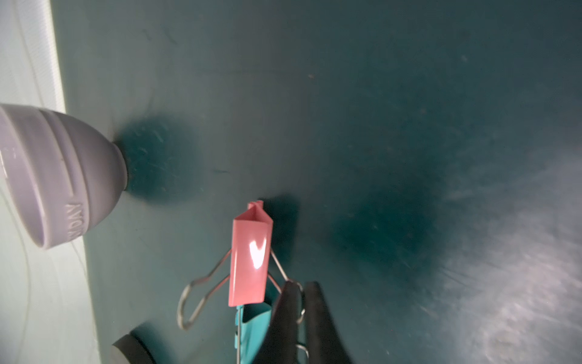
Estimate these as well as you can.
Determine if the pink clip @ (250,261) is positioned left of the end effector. yes
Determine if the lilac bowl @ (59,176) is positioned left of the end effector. yes
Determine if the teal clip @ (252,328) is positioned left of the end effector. yes
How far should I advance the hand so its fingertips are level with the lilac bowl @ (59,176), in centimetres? About 8.0cm.
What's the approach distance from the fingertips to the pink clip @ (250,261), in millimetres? About 20mm, forward only.
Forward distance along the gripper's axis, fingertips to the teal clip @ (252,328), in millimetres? 16mm ahead.
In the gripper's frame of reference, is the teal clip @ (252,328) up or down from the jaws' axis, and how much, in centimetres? The gripper should go 5.4cm down.
